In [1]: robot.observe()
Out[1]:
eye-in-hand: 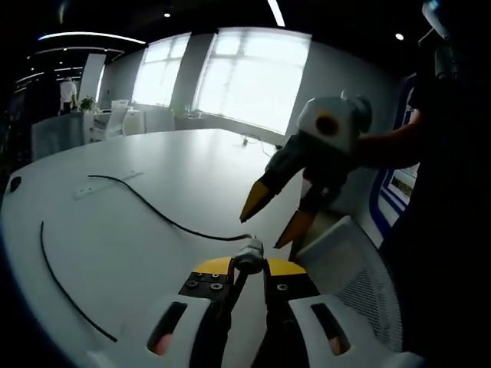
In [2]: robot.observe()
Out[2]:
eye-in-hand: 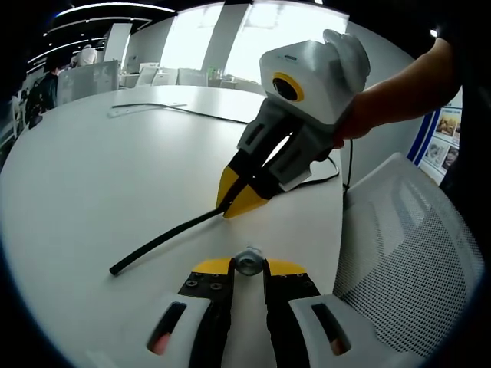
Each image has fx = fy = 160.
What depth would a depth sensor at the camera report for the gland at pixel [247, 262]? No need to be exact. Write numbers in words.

twelve centimetres

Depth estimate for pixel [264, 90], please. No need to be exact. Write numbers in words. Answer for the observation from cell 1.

two hundred thirty-two centimetres

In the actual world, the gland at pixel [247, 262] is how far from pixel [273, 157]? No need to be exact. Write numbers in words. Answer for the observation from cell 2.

ten centimetres

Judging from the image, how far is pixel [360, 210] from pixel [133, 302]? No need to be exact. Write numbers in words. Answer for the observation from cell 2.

thirty-nine centimetres

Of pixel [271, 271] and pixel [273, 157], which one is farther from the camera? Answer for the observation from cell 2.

pixel [273, 157]

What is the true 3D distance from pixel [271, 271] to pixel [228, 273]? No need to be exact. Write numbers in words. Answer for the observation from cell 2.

three centimetres

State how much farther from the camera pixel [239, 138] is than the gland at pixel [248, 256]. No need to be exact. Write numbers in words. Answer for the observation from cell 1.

one hundred sixty-seven centimetres

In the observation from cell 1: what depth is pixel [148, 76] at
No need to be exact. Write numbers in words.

three hundred nine centimetres

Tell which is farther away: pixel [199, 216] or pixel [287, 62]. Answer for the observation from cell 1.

pixel [287, 62]

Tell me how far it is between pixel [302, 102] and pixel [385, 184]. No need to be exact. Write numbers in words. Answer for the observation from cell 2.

thirty centimetres

